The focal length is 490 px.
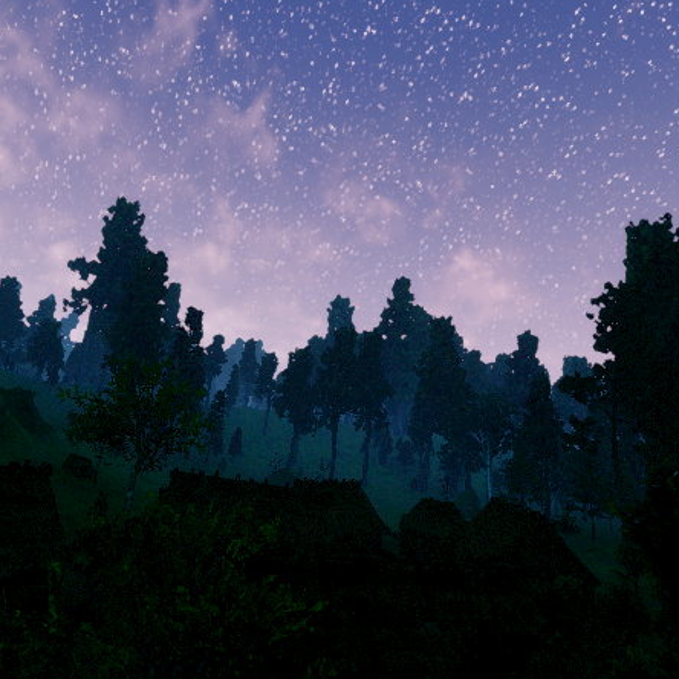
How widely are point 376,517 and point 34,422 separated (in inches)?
2110

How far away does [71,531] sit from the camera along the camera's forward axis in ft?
146

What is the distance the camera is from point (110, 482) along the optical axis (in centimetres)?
6646

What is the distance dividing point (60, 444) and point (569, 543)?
3059 inches

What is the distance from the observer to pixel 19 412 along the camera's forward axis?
6897 centimetres

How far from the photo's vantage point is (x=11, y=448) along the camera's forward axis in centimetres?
6055

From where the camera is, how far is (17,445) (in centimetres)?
6284

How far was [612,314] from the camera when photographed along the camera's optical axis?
74.4 meters

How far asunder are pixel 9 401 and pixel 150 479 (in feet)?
79.6

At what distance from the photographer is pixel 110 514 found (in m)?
51.7

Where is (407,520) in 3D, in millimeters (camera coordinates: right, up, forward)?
(7598, -21075, 60287)

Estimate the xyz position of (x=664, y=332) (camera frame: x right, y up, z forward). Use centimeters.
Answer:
(4989, 144, 8146)

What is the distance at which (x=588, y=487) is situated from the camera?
7640 cm

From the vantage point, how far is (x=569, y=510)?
7861 cm

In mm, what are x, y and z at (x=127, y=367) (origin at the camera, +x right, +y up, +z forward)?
(-19657, -2559, 43686)
